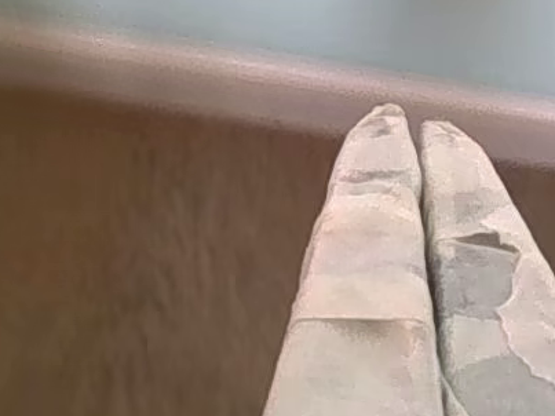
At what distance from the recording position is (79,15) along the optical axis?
81.4cm

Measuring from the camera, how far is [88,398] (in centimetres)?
76.2

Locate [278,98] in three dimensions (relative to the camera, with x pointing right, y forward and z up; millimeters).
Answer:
(2, 858, 106)

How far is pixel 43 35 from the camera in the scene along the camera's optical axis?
839mm

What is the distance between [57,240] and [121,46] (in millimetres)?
190

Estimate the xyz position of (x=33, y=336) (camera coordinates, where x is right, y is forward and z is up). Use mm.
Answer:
(-211, 785, -112)

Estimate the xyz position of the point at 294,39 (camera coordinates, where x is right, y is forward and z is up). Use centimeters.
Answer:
(1.6, 79.0, 15.0)

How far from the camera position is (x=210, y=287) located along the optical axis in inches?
31.94

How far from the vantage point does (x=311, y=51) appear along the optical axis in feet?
2.63

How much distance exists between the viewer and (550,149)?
0.86 metres

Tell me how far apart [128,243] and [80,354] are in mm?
111

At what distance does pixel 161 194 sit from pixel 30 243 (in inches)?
4.97

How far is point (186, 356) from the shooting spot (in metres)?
0.78

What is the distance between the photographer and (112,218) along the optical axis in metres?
0.84

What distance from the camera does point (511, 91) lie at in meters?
0.81

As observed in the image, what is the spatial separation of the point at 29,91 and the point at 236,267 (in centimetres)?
28.0
